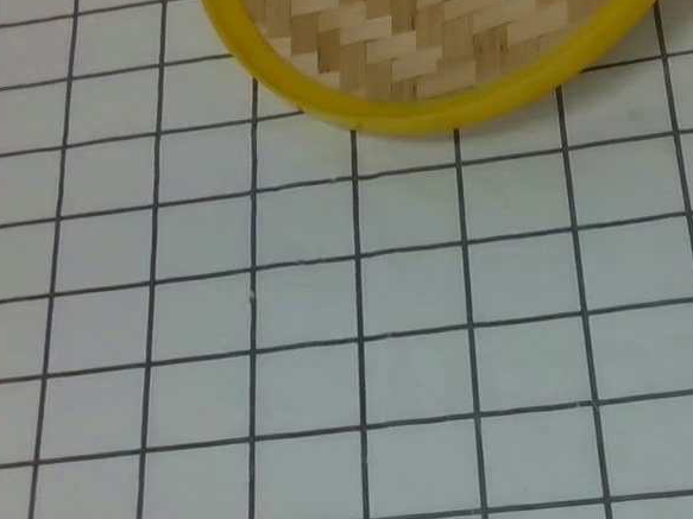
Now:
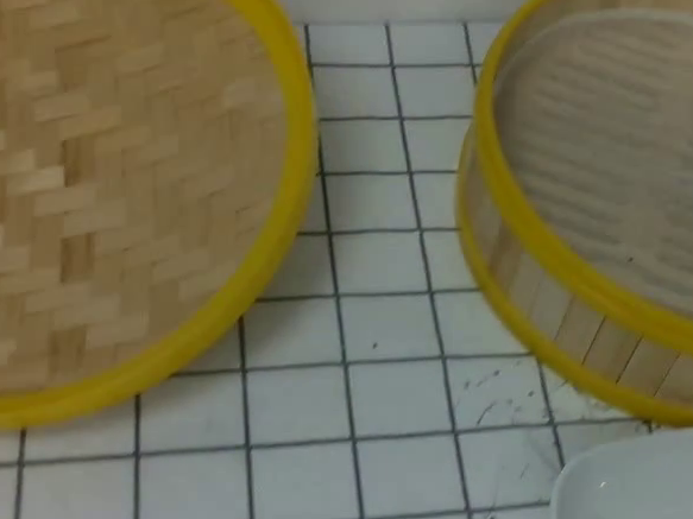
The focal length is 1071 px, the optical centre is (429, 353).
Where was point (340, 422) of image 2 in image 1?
out of view
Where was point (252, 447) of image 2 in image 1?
[681, 132]
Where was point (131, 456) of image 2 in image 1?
[560, 150]
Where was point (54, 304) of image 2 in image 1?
[473, 6]
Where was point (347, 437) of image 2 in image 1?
out of view
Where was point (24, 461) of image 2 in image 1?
[461, 162]
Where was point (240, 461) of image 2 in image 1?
[670, 147]
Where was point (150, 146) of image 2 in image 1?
out of view
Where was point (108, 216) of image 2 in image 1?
out of view
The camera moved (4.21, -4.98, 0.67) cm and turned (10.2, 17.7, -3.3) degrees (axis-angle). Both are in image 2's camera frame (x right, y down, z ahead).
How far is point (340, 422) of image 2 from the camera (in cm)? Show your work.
In image 1: out of view, so can't triangulate
Estimated depth ≈ 48.8 cm
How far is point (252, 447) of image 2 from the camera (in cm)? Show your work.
In image 1: (681, 132)
Lens distortion: small
Without the rotation = (681, 132) rotated by (-10.2, -17.7, 3.3) degrees = (350, 335)
Disparity in y = 335 - 447 = -112 px
Pixels from centre = 335 - 353 = -18 px
Depth = (focal length · move down - pixels from centre · move ahead) / disparity = (1071 · (-4.98) - (-18) · 0.67) / (-112) = (-5333.58 - (-12.06)) / (-112) = -5321.52 / (-112) = 47.5 cm
